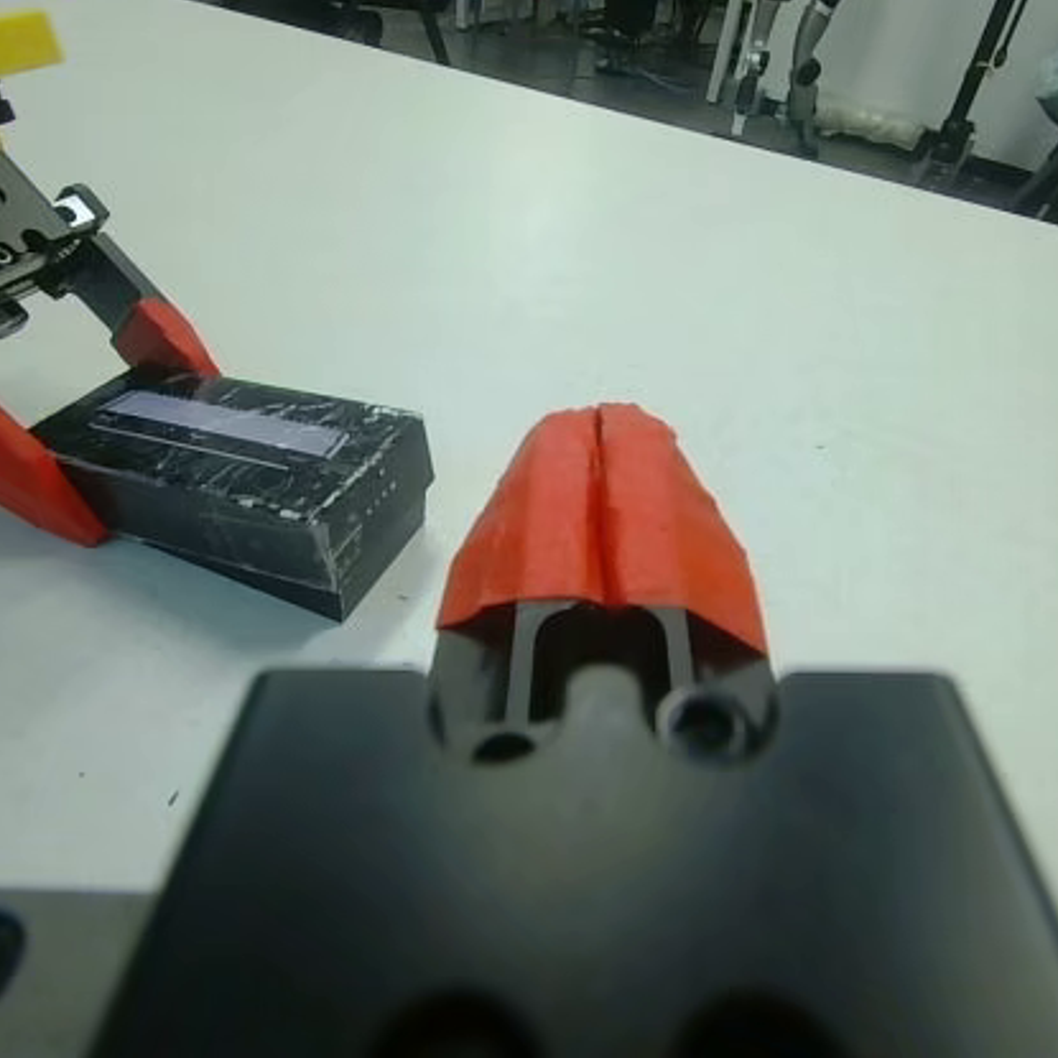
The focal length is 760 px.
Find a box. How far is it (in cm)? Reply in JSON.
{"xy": [286, 490], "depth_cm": 20.4}
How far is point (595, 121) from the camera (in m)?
0.610
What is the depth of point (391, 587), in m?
0.231
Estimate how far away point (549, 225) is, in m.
0.447
